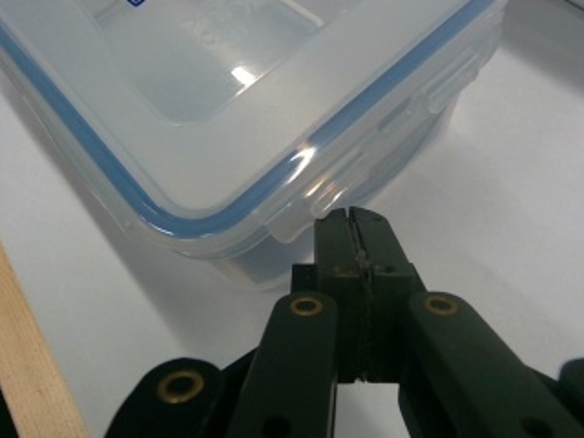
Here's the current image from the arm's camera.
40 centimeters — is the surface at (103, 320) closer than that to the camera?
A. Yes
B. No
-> A.
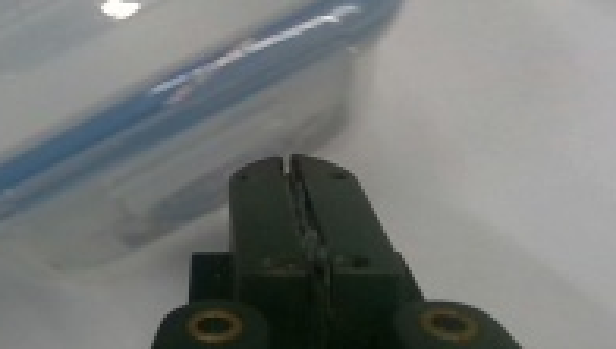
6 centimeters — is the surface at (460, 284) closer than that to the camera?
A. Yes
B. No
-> B.
